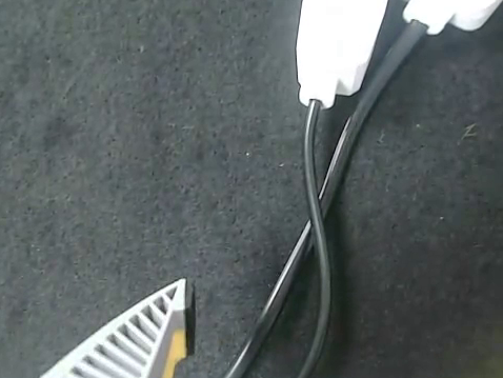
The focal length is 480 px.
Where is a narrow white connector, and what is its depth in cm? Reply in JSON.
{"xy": [343, 3], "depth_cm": 12.8}
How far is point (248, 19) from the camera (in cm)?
16.3
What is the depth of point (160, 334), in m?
0.10
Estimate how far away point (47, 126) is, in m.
0.18
